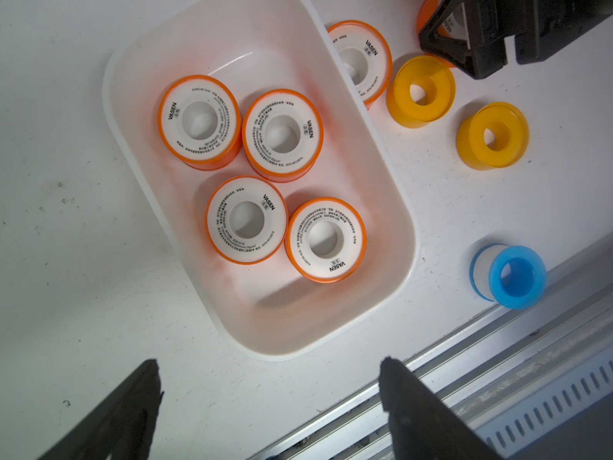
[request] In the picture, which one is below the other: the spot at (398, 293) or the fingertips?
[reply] the fingertips
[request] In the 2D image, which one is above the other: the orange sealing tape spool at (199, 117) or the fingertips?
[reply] the orange sealing tape spool at (199, 117)
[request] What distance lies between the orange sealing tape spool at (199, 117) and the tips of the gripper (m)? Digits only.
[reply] 0.21
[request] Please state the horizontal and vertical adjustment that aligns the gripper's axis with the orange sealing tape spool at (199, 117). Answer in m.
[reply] 0.07 to the left, then 0.07 up
